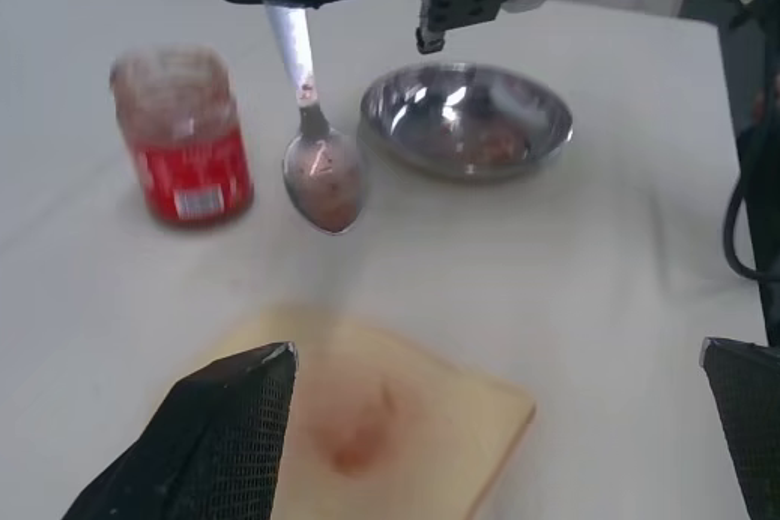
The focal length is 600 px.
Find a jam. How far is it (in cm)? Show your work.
Location: (184, 140)
Opposite edges: (164, 48), (199, 225)
Apparent size = √((199 − 164)² + (225 − 48)²) = 180 px
True size ≈ 8.9 cm
Distance from the camera = focal length × true size ÷ apparent size = 600 × 8.9 ÷ 180 = 29.7 cm
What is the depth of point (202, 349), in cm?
26.3
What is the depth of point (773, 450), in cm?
8.0
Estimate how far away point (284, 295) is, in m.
0.289
